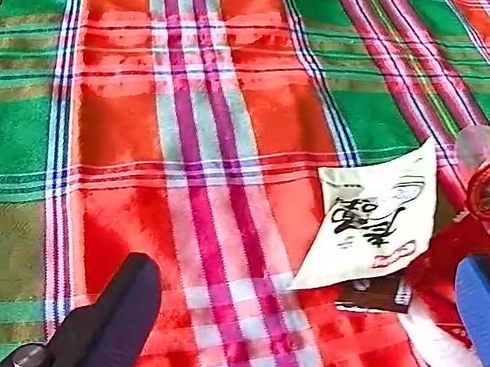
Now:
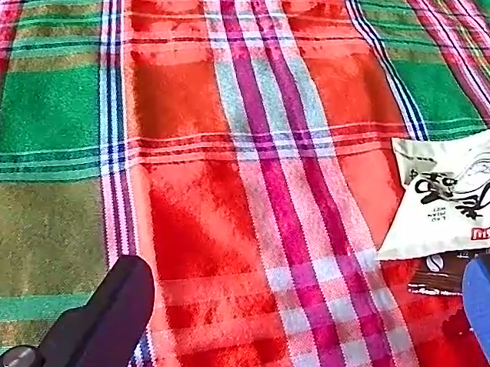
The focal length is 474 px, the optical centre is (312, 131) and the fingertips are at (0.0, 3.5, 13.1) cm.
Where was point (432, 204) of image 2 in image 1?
[342, 233]
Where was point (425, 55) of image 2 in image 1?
[367, 84]
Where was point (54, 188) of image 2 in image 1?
[4, 209]
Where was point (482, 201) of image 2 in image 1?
[391, 227]
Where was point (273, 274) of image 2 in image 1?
[191, 292]
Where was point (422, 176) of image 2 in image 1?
[342, 204]
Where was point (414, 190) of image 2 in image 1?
[330, 218]
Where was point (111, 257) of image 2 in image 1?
[49, 271]
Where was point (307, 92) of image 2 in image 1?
[240, 123]
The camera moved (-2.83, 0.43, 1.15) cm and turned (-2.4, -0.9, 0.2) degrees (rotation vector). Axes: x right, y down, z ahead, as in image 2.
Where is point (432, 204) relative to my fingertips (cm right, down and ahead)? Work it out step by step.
Match in image 1: (342, 233)
Lens distortion: small
With the camera's turn undone = (342, 233) rotated by (2.4, 0.9, -0.2) degrees = (350, 212)
Parallax in x = 350 - 432 = -82 px
Pixels from centre = 350 - 312 = 38 px
Depth = (focal length * move right - pixels from centre * move ahead) / parallax = (474 * (-2.83) - 38 * 1.15) / (-82) = (-1341.42 - 43.7) / (-82) = -1385.12 / (-82) = 16.9 cm
Right of the camera ~ 4.4 cm
Down from the camera ~ 2.7 cm
Offset = (right, down, depth) - fingertips = (4.4, 2.7, 16.9) - (0.0, 3.5, 13.1) = (4.4, -0.8, 3.8) cm
Between the fingers? no
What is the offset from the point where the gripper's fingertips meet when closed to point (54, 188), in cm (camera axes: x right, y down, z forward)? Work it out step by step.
Match in image 1: (4, 209)
Lens distortion: too large to triangulate
Depth by eye ~ 14.6 cm
Right of the camera ~ -9.0 cm
Down from the camera ~ 2.0 cm
Offset = (right, down, depth) - fingertips = (-9.0, 2.0, 14.6) - (0.0, 3.5, 13.1) = (-9.0, -1.5, 1.5) cm
Between the fingers? no
